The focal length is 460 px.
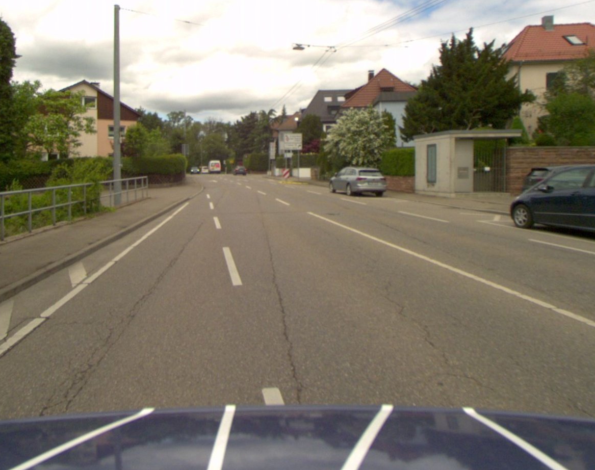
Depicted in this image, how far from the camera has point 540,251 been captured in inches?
386

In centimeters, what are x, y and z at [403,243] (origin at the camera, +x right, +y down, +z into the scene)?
(213, 13, 1025)

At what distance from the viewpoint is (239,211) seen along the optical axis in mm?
17286

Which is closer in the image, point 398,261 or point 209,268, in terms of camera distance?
point 209,268

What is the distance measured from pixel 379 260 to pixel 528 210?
18.0 feet

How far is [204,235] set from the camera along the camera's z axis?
11429mm

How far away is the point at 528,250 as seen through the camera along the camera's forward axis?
9898 millimetres

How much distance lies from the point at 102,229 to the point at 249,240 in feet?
14.0

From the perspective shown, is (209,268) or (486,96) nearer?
(209,268)

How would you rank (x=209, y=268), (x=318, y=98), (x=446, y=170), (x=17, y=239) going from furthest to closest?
(x=318, y=98) > (x=446, y=170) > (x=17, y=239) > (x=209, y=268)

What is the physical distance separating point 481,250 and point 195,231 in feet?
22.2

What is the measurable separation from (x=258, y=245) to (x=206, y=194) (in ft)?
55.1

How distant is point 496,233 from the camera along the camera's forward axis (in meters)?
12.2

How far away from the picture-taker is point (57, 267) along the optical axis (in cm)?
750

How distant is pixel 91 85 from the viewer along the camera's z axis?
38333 mm

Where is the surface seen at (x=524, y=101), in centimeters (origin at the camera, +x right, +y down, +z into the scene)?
(1359, -827, 2982)

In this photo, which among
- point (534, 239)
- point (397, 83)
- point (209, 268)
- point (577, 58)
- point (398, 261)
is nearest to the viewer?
point (209, 268)

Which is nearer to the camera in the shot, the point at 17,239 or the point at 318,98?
the point at 17,239

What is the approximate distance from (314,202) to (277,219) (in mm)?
5915

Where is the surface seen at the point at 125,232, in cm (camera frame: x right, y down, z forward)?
(-446, -6, 1151)

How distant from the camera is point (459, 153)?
2203cm

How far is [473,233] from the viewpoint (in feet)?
39.2

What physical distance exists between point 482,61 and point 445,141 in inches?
399
